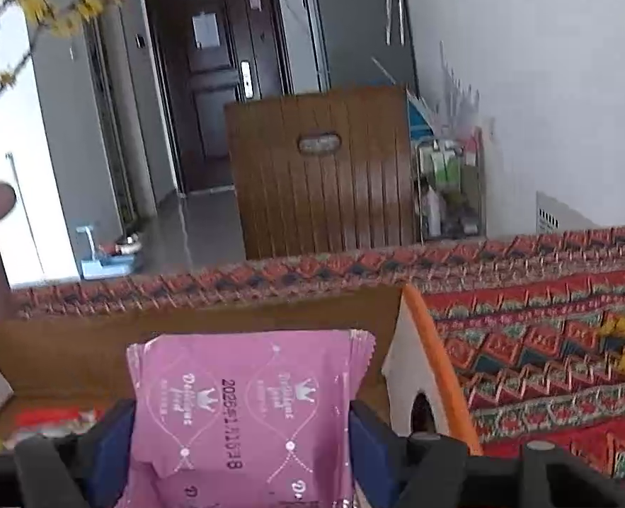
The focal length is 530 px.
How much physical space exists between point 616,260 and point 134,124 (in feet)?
12.254

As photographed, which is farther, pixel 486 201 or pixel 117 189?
pixel 117 189

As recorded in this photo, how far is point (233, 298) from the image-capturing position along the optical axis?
1.682 ft

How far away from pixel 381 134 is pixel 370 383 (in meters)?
0.824

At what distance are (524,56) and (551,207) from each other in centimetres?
44.1

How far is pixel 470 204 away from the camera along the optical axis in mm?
2003

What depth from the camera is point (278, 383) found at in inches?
5.07

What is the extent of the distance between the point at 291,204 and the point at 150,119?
3.409 meters

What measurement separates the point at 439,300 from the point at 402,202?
0.678m

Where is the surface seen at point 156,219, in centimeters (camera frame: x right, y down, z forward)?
(-120.0, -27.4, 396.0)

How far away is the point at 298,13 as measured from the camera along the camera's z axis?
4.197 m

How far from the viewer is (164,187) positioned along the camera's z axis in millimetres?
4353

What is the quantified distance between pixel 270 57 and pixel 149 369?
15.250 feet

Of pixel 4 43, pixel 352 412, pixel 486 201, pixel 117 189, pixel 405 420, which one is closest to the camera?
pixel 352 412

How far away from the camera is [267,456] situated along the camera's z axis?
11.9cm

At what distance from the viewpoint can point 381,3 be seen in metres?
2.707

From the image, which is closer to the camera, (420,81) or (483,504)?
(483,504)

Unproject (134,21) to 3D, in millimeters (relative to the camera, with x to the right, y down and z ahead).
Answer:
(-1399, -1935, 3846)

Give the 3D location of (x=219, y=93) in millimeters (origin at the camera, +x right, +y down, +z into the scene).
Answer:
(-794, -1433, 4488)

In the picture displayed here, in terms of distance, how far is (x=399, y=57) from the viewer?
2.814 meters

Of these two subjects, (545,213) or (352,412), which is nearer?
(352,412)

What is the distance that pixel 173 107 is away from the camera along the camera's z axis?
445.6cm

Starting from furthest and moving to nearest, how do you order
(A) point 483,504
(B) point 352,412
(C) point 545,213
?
1. (C) point 545,213
2. (B) point 352,412
3. (A) point 483,504
